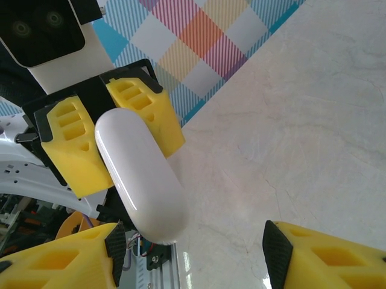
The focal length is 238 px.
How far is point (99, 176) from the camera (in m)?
0.106
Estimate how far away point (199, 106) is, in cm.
74.0
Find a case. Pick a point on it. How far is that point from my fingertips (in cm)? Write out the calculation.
Where the fingertips would meet: at (193, 234), depth ≈ 9.3 cm
Case: at (141, 175), depth ≈ 9.0 cm
Forward = object depth - fingertip depth = 9.0 - 9.3 = -0.3 cm
Right of the fingertips ≈ -2.0 cm
Down from the fingertips ≈ -2.4 cm
Total distance = √(forward² + right² + down²) = √((-0.3)² + (-2.0)² + (-2.4)²) = 3.1 cm
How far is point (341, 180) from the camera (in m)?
0.297
